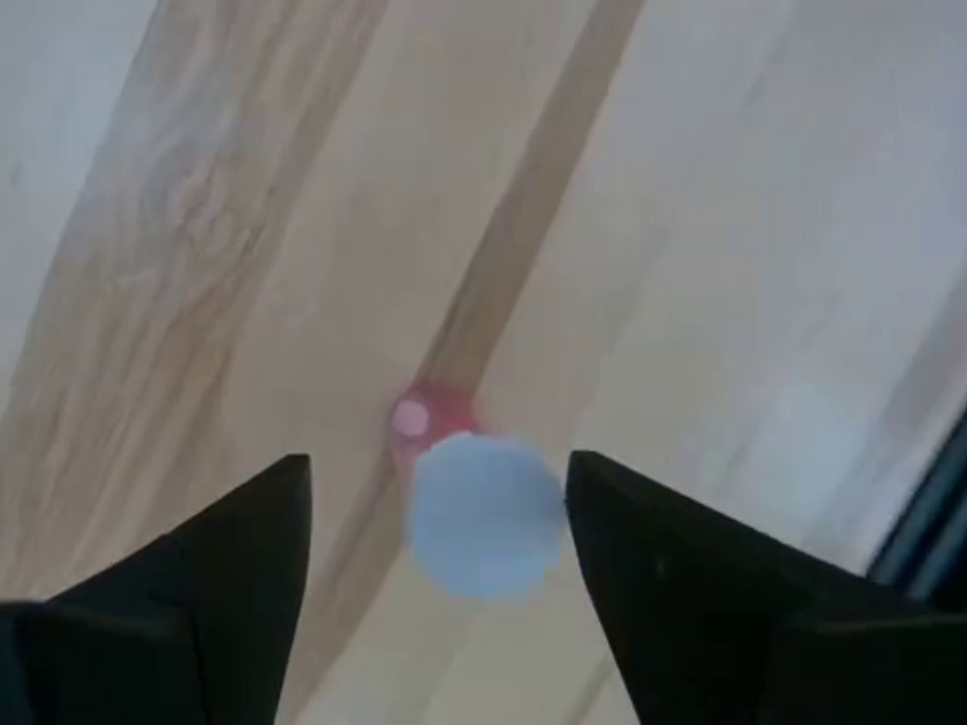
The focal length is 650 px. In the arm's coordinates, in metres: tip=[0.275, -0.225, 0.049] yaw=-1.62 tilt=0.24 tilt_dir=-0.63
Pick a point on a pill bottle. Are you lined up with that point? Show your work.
Pill bottle: pixel (482, 502)
Where the gripper would land: (447, 481)
Error right in the picture ≈ 0.005 m
Error up in the picture ≈ -0.003 m
Picture right, in the arm's axes = (cos(yaw), sin(yaw)) = (cos(-1.62), sin(-1.62)) = (-0.049, -0.999)
Picture up, in the arm's axes = (-sin(yaw), cos(yaw)) = (0.999, -0.049)
Move = error right * picture right + error up * picture up = 0.005 * (-0.049, -0.999) + (-0.003) * (0.999, -0.049) = (-0.003, -0.005) m
New position = tip + move = (0.275, -0.225) + (-0.003, -0.005) = (0.272, -0.230) m
Distance to move = sqrt((-0.003)^2 + (-0.005)^2) = 0.006 m
Lined up (within 0.02 m)? 0.006 < 0.02, so yes
